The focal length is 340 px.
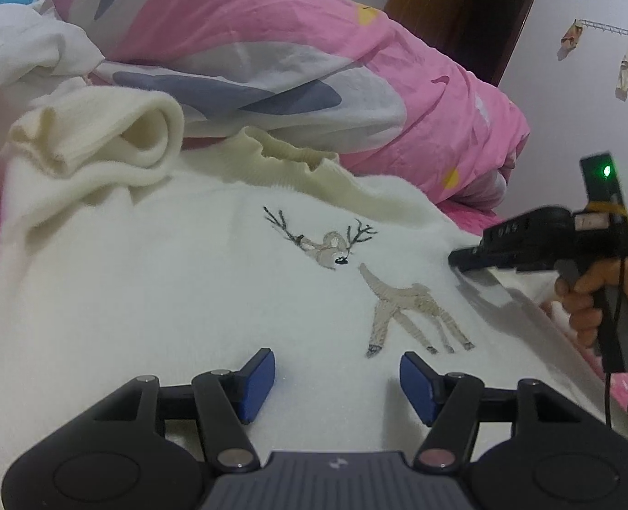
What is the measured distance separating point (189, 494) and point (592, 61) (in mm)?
2039

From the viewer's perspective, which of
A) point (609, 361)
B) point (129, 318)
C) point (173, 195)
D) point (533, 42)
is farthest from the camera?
point (533, 42)

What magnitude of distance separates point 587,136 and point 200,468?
1.808 metres

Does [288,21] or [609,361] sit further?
[288,21]

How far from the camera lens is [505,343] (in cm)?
23.3

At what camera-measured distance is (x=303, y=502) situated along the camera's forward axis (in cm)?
4.6

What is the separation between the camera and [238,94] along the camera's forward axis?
310 millimetres

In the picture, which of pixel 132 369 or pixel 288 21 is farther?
pixel 288 21

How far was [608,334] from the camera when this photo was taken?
0.181 meters

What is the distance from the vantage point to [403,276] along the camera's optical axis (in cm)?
27.4

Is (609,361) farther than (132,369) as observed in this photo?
Yes

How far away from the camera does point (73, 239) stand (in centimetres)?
16.1

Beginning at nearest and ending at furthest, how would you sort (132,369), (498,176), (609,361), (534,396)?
(534,396)
(132,369)
(609,361)
(498,176)

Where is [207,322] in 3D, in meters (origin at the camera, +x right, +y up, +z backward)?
(-0.052, -0.032, -0.159)

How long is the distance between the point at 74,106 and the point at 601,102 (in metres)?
1.865

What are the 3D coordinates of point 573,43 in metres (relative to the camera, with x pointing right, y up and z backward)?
(1.339, 1.181, -1.165)

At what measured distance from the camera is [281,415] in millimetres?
127

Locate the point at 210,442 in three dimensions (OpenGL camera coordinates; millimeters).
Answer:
(-23, -40, -64)

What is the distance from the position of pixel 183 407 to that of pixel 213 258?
131 millimetres

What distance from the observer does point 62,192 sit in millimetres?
168

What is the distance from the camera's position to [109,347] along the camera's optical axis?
0.122m

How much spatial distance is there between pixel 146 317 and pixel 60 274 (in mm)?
54

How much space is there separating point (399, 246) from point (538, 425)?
10.50 inches
